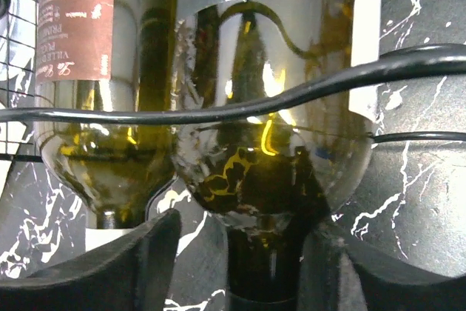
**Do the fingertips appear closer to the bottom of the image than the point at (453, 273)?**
no

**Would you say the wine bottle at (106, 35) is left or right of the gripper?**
left

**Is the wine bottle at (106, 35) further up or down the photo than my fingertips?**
up

